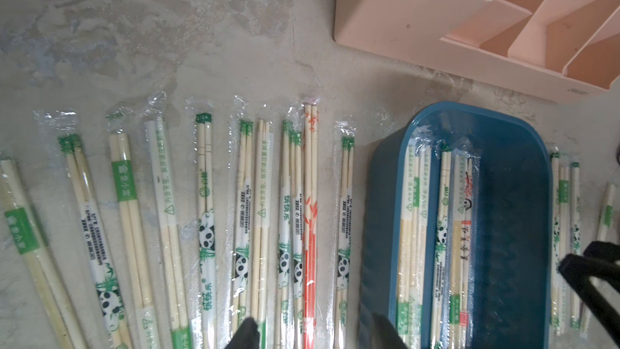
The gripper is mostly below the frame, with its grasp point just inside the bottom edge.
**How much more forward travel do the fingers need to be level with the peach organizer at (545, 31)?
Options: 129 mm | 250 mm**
250 mm

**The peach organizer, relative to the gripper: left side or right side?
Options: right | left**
right

